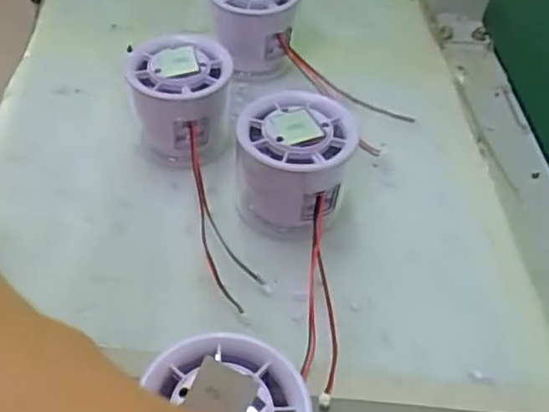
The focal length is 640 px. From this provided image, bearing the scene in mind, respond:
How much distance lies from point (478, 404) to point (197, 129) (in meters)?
0.188

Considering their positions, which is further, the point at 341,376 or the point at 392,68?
the point at 392,68

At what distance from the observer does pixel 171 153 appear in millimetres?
362

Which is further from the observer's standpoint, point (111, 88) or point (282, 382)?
point (111, 88)

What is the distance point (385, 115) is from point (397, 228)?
8.7 centimetres

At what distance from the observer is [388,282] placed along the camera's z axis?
1.050 feet

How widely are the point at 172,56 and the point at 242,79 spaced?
0.304 feet

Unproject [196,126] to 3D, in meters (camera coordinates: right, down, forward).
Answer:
(-0.042, -0.043, 0.342)

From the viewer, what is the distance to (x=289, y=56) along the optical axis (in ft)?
1.368

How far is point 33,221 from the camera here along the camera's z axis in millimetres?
336

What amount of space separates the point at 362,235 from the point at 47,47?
0.887 feet

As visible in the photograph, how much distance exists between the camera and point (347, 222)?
13.79 inches

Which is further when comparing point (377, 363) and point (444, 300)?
point (444, 300)

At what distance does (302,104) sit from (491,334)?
13.8 centimetres

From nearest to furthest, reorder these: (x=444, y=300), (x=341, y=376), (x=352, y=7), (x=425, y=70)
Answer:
(x=341, y=376), (x=444, y=300), (x=425, y=70), (x=352, y=7)

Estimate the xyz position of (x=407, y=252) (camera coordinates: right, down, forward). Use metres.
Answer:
(0.066, 0.024, 0.337)

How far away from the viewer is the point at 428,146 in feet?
1.298

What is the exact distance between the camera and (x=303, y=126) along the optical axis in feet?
1.021

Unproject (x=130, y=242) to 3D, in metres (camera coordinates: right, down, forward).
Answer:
(-0.074, 0.019, 0.326)

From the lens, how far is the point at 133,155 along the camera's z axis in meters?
0.360

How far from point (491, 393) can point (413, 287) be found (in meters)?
0.061

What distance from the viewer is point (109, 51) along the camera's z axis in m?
0.444

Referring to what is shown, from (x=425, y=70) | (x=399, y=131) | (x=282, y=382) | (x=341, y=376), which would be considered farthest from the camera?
(x=425, y=70)
